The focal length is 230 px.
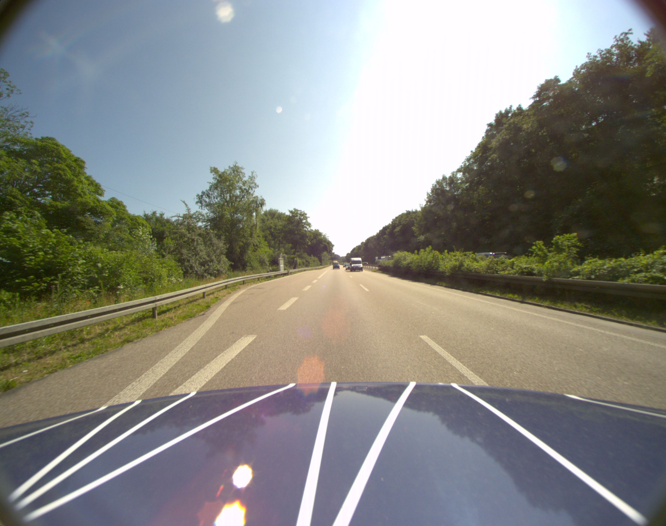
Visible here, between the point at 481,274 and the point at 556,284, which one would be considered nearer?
the point at 556,284

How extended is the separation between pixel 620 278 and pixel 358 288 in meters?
10.7

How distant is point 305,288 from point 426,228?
37331mm

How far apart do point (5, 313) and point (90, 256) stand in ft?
8.03

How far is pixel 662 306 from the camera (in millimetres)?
5170

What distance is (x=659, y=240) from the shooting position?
16695 mm

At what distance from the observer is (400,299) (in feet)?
33.4

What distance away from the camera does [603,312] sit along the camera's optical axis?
6.00 m

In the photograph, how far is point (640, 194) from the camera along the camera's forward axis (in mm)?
18047

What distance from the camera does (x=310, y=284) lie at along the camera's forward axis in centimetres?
1889

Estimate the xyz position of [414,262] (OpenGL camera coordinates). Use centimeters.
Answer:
(665, 25, -1941)

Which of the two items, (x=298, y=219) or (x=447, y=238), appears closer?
(x=298, y=219)

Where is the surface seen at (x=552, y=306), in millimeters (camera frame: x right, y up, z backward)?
(6634, -1248, -7129)

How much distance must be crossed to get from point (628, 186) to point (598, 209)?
7.89ft

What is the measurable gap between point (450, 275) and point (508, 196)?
1188 inches

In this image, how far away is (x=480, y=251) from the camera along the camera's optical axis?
38.1m

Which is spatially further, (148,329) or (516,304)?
(516,304)

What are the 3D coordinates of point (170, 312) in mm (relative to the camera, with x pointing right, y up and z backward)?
(-5816, -1660, -8322)

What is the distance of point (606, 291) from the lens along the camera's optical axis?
5.92 metres

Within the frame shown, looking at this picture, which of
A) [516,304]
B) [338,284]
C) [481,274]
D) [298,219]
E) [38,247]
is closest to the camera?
[38,247]

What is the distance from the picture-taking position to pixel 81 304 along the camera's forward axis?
5.76 m

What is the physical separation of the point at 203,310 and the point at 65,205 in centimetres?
1929

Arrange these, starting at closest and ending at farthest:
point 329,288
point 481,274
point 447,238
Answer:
1. point 481,274
2. point 329,288
3. point 447,238
